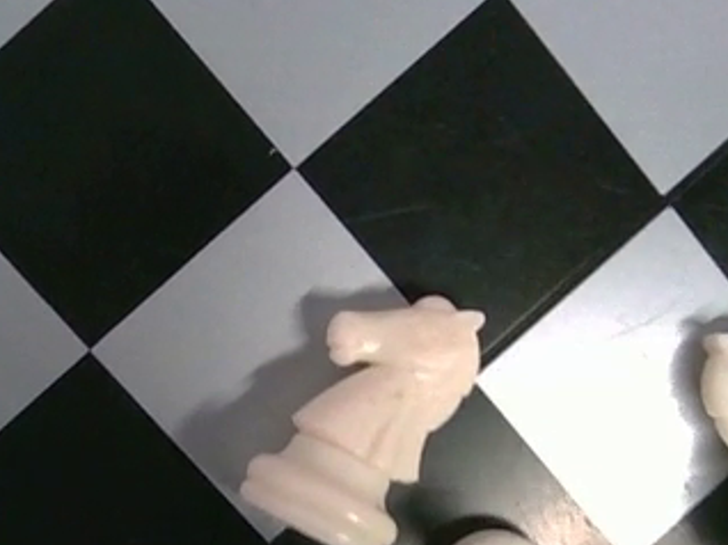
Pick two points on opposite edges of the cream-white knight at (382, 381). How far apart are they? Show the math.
Physical size: about 3.0 cm
Endpoints: (305, 535), (426, 296)
Size in pixels = sqrt((426 - 305)^2 + (535 - 296)^2) = 268 px
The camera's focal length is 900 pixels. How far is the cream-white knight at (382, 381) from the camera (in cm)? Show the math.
Distance = focal length * physical size / size in pixels = 900 * 3.0 / 268 = 10.1 cm
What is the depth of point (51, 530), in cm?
10.6
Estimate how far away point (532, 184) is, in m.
0.106
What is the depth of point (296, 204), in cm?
10.4
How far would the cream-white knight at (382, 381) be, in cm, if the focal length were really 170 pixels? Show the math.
Distance = focal length * physical size / size in pixels = 170 * 3.0 / 268 = 1.9 cm
